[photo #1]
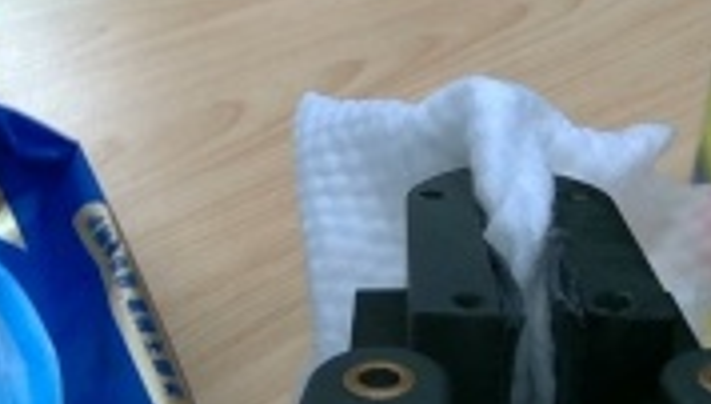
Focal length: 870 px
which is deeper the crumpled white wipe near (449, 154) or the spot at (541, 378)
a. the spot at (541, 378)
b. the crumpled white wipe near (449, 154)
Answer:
b
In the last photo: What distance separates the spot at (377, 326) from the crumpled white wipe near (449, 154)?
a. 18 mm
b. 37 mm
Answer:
b
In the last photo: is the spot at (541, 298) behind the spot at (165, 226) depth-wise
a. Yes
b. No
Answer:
b
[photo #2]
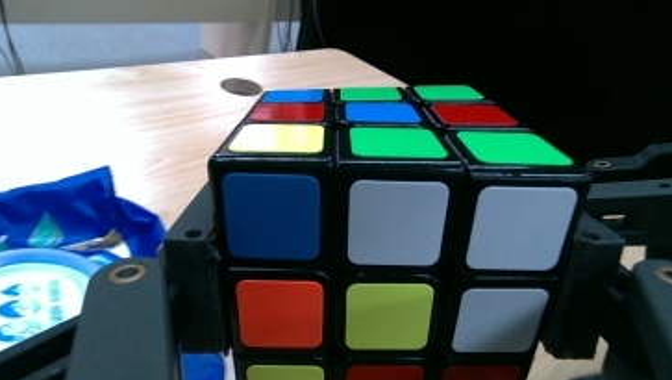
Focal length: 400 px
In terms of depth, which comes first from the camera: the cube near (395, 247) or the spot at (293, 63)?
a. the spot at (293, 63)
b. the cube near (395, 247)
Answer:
b
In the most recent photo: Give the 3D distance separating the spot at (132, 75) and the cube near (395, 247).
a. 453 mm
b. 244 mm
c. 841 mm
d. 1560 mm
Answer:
a
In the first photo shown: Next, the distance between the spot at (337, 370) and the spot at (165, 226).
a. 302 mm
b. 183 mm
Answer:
b
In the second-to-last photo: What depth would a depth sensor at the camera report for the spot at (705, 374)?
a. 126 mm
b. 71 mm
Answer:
b
